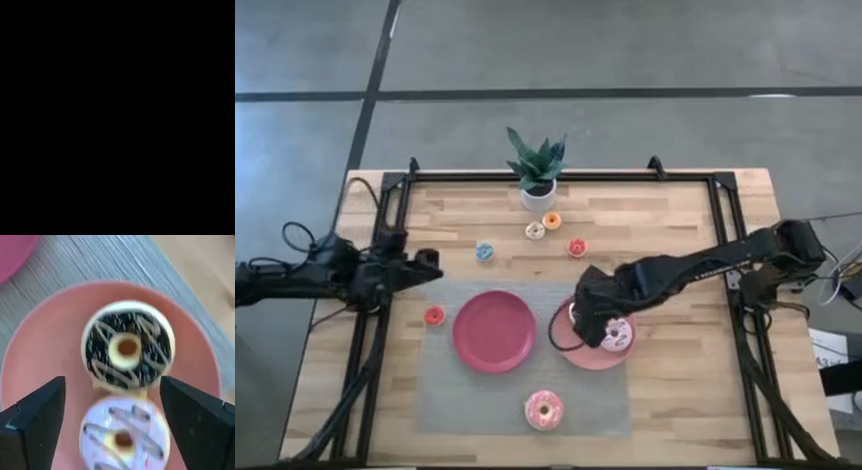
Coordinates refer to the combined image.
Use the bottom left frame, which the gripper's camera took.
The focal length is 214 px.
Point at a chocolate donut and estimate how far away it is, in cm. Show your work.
Position in the image: (128, 352)
Edge pixels: (81, 346), (174, 346)
Apparent size = 174 - 81 = 93 px
Physical size ≈ 7.7 cm
Depth = focal length * physical size / apparent size = 214 * 7.7 / 93 = 17.7 cm
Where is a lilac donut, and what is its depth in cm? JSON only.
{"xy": [124, 437], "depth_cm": 18.0}
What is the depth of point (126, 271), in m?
0.213
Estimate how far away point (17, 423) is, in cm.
6.1
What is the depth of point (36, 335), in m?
0.203
